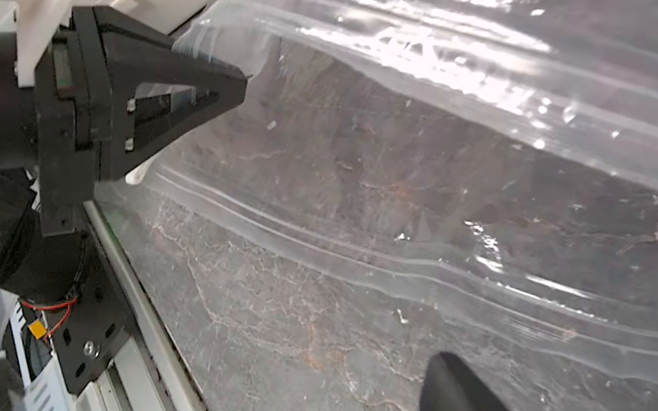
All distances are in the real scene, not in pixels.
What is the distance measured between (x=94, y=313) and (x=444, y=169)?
0.920 ft

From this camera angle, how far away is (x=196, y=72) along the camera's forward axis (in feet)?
0.801

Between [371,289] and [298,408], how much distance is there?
72 millimetres

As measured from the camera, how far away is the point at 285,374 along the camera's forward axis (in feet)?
1.108

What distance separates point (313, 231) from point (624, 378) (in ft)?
0.545

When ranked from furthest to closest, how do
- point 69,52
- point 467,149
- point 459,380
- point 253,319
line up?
point 253,319, point 467,149, point 69,52, point 459,380

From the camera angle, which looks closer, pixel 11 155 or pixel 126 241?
pixel 11 155

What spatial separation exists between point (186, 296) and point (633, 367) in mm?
256

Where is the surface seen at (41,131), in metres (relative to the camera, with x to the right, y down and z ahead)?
(-0.110, -0.025, 0.193)

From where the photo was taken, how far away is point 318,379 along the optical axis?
0.327m

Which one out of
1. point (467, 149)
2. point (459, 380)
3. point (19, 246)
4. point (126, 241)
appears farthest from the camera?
point (126, 241)

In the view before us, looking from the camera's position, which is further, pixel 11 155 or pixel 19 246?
pixel 19 246

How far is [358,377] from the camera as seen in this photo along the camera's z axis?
31.6cm

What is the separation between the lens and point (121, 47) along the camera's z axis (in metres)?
0.216

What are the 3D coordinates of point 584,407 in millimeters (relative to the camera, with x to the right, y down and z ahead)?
(98, 72, 267)

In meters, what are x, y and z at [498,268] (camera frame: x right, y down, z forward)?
(0.079, 0.025, 0.302)

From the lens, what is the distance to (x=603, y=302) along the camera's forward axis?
27.6cm

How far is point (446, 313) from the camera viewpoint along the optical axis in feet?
1.005

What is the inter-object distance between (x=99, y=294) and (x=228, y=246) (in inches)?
4.99

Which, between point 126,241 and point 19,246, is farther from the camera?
point 126,241

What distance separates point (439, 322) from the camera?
0.307 metres

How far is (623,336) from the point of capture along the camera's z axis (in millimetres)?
269

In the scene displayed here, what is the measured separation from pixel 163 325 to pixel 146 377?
1.33 inches
